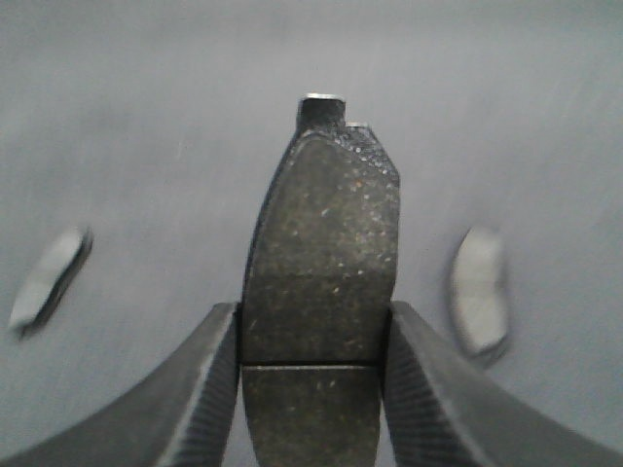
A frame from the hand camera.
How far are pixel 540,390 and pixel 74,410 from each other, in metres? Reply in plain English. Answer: Taking depth into account, pixel 540,390 and pixel 74,410 are 0.338m apart.
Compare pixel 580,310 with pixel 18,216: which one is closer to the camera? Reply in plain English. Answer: Of pixel 580,310 and pixel 18,216, the camera is closer to pixel 580,310.
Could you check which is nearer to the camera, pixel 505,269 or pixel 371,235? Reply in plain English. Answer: In this photo, of pixel 505,269 and pixel 371,235, the one closer to the camera is pixel 371,235.
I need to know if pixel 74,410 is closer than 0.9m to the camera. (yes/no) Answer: yes
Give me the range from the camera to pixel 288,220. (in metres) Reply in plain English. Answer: The distance from the camera to pixel 288,220 comes out to 0.122m.
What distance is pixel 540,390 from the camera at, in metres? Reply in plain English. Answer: Along the camera's viewing axis, pixel 540,390 is 0.322m out.
